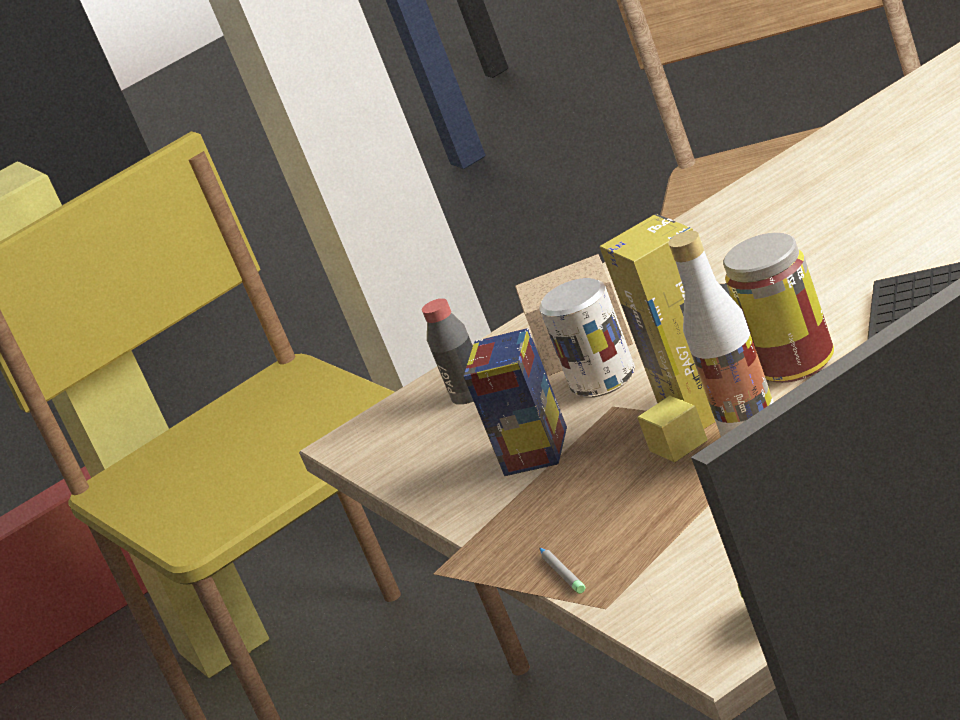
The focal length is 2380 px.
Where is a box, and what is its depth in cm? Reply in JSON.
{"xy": [515, 402], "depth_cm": 242.3}
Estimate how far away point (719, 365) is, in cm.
228.9
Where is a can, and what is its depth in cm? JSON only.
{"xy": [587, 337], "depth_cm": 251.3}
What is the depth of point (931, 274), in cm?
249.6
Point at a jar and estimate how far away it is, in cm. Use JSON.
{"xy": [779, 306], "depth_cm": 238.6}
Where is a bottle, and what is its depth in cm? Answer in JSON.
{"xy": [449, 348], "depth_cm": 261.2}
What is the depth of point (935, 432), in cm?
185.2
